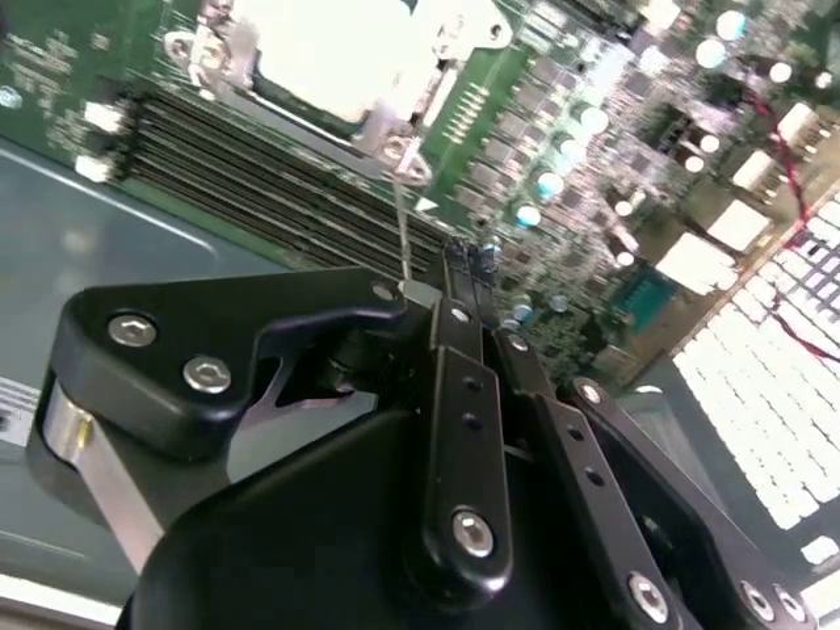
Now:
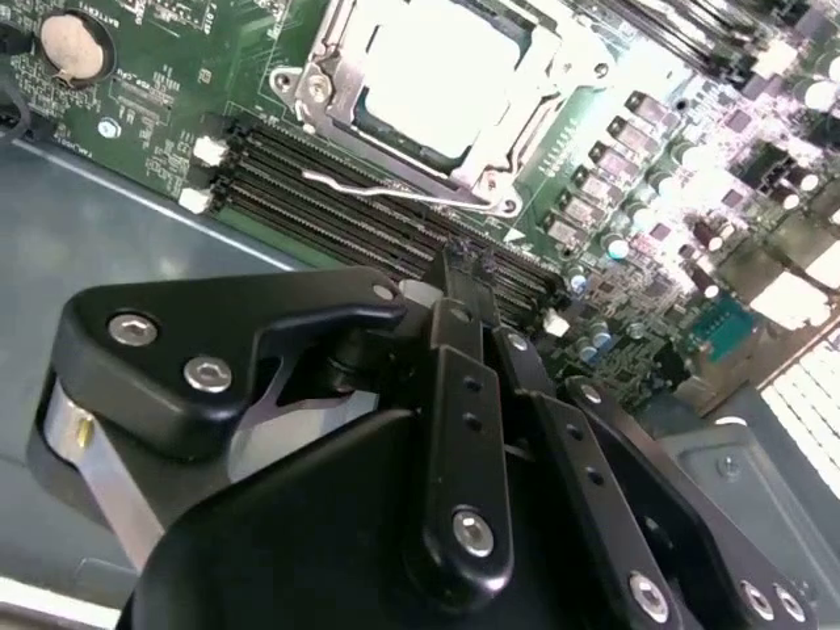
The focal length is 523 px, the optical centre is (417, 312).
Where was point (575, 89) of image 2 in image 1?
[472, 52]
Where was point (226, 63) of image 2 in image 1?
[120, 28]
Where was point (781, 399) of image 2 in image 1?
[690, 362]
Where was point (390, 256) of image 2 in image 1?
[303, 228]
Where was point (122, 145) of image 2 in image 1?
[23, 114]
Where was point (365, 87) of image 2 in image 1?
[258, 50]
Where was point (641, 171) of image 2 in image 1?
[546, 136]
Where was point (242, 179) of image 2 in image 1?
[144, 148]
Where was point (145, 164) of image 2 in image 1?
[46, 134]
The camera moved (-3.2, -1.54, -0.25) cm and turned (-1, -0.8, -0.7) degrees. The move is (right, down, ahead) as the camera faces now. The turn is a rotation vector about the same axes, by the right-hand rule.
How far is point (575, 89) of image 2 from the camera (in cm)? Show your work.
In image 1: (472, 52)
Lens distortion: small
With the camera's turn undone = (472, 52) rotated by (1, 0.8, 0.7) degrees = (483, 41)
Disparity in x = 483 - 575 = -92 px
Pixels from centre = 483 - 417 = 66 px
Depth = (focal length * move right - pixels from centre * move ahead) / disparity = (523 * (-3.2) - 66 * (-0.25)) / (-92) = (-1673.6 - (-16.5)) / (-92) = -1657.1 / (-92) = 18.0 cm
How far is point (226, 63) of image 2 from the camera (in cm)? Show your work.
In image 1: (120, 28)
Lens distortion: small
With the camera's turn undone = (120, 28) rotated by (1, 0.8, 0.7) degrees = (130, 15)
Disparity in x = 130 - 226 = -96 px
Pixels from centre = 130 - 417 = -287 px
Depth = (focal length * move right - pixels from centre * move ahead) / disparity = (523 * (-3.2) - (-287) * (-0.25)) / (-96) = (-1673.6 - 71.75) / (-96) = -1745.35 / (-96) = 18.2 cm
